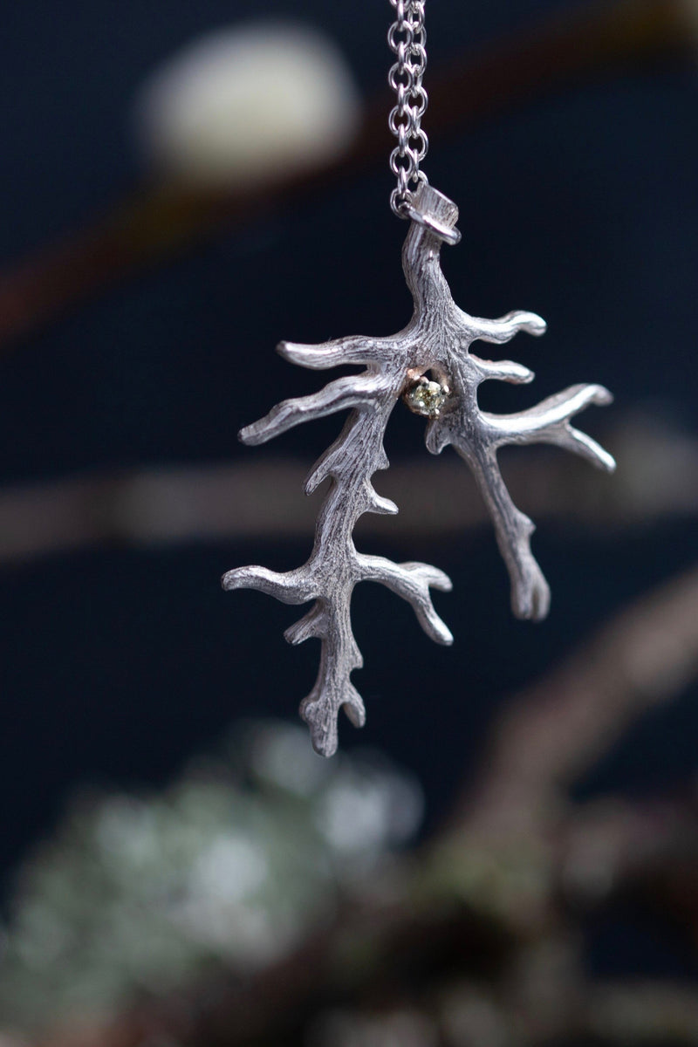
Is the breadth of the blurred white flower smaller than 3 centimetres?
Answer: yes
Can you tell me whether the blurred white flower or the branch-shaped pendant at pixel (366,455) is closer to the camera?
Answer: the branch-shaped pendant
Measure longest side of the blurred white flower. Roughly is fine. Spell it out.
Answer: two centimetres
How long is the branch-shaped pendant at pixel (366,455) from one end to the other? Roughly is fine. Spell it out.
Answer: three centimetres
